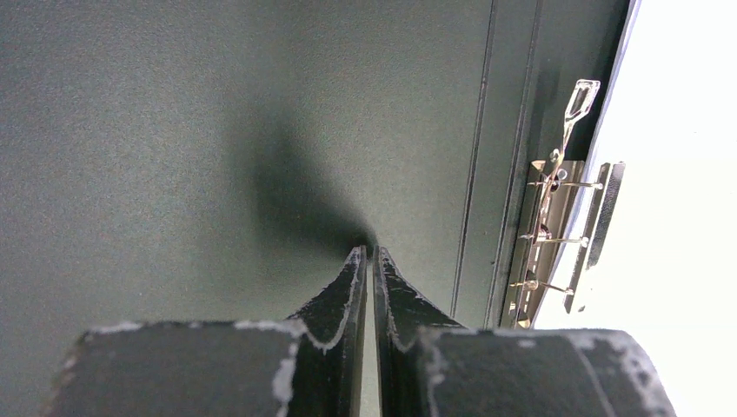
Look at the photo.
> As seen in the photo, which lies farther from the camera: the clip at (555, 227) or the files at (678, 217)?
files
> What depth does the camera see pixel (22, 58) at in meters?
0.104
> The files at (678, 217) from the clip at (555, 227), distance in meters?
0.085
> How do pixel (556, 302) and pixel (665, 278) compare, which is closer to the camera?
pixel (556, 302)
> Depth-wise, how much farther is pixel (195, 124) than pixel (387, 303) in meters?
0.031
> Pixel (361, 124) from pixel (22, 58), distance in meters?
0.099
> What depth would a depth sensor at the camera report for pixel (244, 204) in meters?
0.133
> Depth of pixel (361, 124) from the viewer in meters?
0.134
